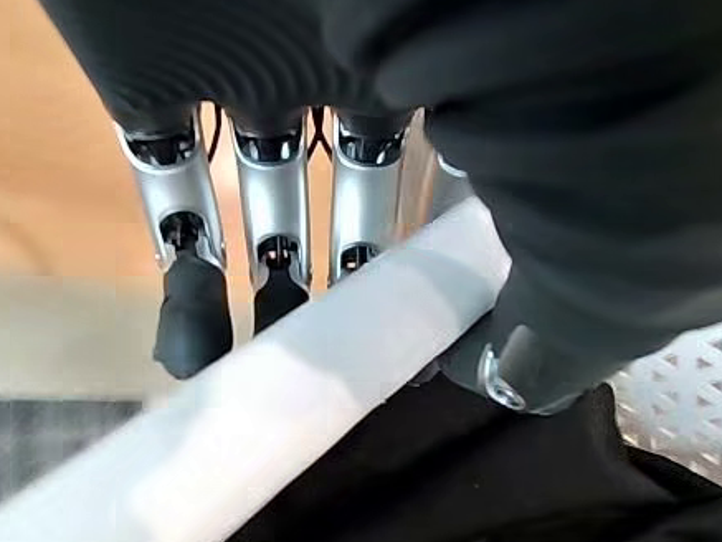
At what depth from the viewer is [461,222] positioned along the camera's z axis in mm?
126

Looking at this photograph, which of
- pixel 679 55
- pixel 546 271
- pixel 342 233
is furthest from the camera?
pixel 342 233

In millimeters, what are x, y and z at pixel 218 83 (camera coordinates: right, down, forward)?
(-21, -27, 80)

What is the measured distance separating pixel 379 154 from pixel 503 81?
2.59 inches

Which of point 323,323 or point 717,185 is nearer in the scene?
point 717,185

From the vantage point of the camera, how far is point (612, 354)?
84 millimetres

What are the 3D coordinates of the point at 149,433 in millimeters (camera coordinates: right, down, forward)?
(-38, 29, 88)

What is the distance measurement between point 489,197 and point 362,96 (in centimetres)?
2.6

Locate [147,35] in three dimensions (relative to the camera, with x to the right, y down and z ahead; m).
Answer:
(-0.028, -0.030, 0.070)

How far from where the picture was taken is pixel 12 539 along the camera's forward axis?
0.074m

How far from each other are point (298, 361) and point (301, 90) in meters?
0.049

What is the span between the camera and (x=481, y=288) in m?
0.126

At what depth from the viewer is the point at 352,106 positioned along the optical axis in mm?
86

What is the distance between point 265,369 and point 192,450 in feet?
0.065

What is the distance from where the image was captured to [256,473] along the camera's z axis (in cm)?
9.2

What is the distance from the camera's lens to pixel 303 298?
0.151 m

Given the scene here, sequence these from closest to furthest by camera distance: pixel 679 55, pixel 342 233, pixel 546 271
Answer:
pixel 679 55
pixel 546 271
pixel 342 233

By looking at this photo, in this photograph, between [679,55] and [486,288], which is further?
[486,288]

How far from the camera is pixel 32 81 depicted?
202 millimetres

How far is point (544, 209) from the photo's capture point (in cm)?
6.4

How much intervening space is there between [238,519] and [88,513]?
1.00 inches

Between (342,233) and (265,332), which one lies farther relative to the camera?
(342,233)

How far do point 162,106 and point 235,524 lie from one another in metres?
0.075
